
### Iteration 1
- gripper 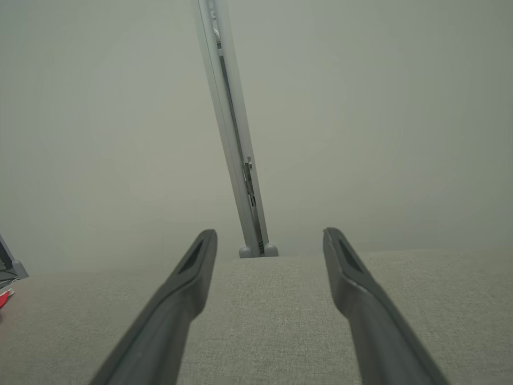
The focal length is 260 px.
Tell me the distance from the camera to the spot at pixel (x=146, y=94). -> ~67.9 centimeters
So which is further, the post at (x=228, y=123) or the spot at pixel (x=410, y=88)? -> the post at (x=228, y=123)
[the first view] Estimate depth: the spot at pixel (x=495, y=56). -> ~49.2 centimeters

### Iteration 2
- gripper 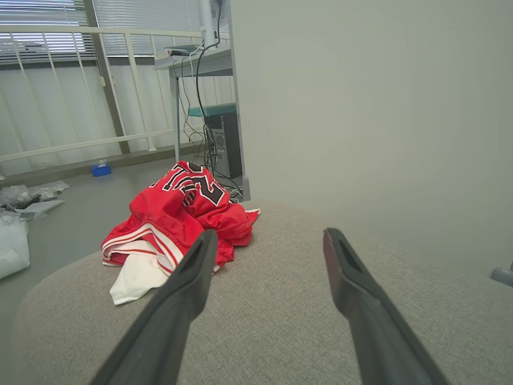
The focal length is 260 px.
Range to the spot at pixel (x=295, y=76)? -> ~80.1 centimeters
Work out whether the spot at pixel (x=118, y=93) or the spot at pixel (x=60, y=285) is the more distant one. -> the spot at pixel (x=118, y=93)
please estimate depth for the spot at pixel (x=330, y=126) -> ~75.3 centimeters

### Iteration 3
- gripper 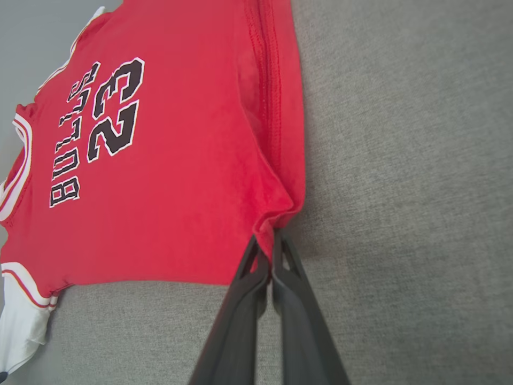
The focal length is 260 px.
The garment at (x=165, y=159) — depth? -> ~16.9 centimeters
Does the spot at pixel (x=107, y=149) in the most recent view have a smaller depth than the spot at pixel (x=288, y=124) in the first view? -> yes
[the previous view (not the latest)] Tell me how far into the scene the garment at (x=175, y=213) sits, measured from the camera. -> ~37.7 centimeters
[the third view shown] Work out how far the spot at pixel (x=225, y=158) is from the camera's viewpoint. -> ~14.2 centimeters
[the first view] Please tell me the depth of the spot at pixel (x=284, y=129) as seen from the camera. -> ~64.6 centimeters
